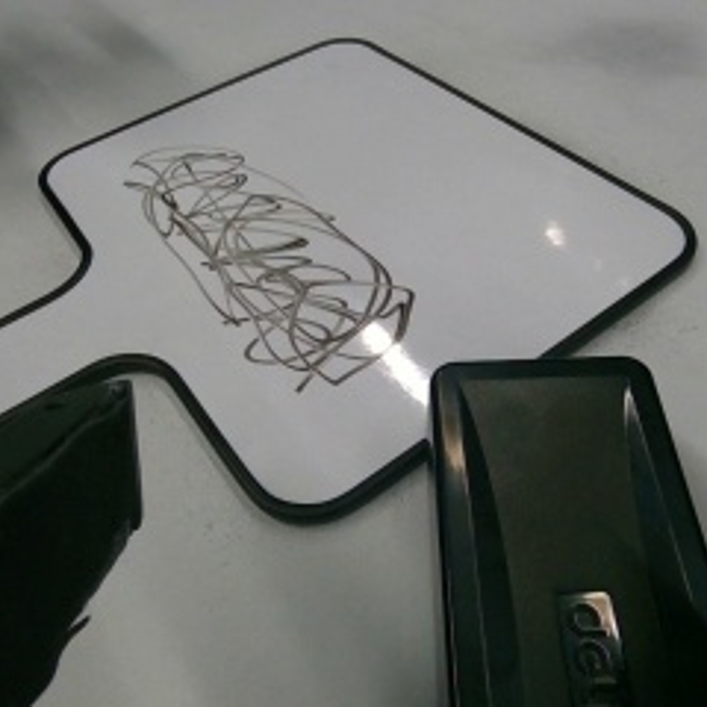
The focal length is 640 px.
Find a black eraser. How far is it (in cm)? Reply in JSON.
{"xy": [578, 516], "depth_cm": 11.9}
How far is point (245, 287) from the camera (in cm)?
20.4
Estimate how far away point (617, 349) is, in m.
0.181
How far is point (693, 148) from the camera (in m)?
0.237
